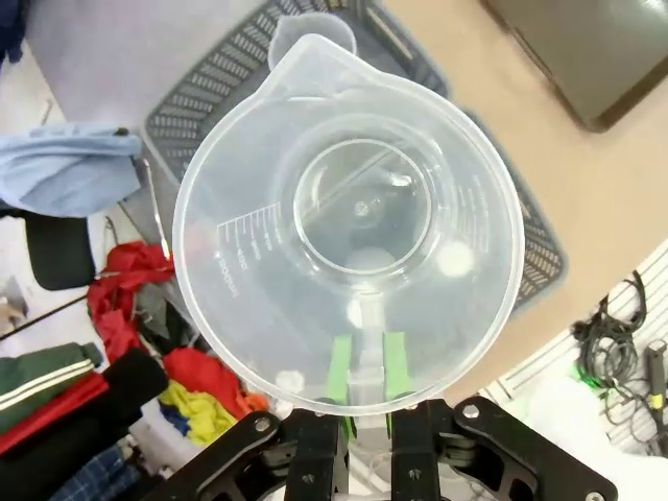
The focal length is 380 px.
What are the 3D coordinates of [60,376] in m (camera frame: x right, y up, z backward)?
(-0.797, -0.345, -0.845)

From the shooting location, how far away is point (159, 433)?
1.907 m

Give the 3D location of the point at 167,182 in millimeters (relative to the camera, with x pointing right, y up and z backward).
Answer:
(-741, 325, -1523)

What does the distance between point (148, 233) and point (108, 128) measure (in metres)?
0.534

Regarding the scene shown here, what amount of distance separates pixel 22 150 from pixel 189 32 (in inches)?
34.51

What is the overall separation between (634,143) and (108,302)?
5.776 feet

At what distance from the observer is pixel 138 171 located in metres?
1.539

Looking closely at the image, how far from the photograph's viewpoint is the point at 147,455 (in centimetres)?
198.9

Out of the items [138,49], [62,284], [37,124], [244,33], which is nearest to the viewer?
[244,33]

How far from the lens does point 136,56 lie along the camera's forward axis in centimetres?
141.8

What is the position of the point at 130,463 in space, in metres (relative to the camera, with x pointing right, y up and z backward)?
(-0.665, -0.669, -0.965)

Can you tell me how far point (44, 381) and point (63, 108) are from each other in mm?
1521

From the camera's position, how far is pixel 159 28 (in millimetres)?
1367

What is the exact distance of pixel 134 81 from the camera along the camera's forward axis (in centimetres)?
145.0

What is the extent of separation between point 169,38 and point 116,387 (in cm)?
145.7

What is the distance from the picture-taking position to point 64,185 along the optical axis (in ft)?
3.458

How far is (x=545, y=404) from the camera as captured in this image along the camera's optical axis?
24.87 inches

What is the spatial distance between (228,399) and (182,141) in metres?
1.235

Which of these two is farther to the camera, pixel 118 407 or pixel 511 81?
pixel 118 407

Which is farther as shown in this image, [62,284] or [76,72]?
[76,72]

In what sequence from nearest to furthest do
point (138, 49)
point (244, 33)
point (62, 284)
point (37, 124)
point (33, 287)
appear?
1. point (244, 33)
2. point (62, 284)
3. point (138, 49)
4. point (37, 124)
5. point (33, 287)

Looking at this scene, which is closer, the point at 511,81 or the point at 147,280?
the point at 511,81

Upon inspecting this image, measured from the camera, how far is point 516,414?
0.683m
